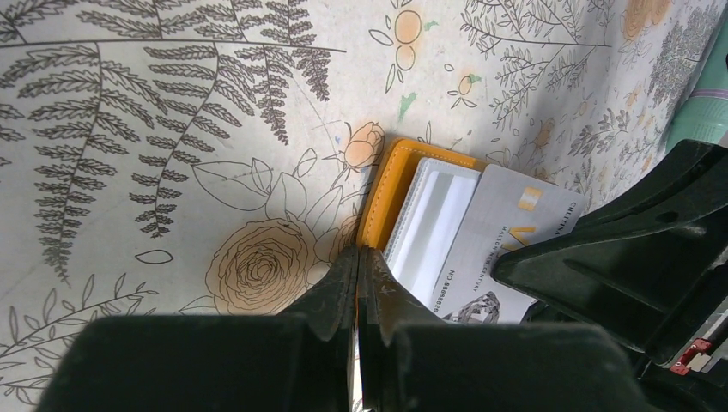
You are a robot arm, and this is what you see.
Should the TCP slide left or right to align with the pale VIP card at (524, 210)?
right
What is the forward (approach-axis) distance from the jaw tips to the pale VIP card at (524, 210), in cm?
3.4 centimeters
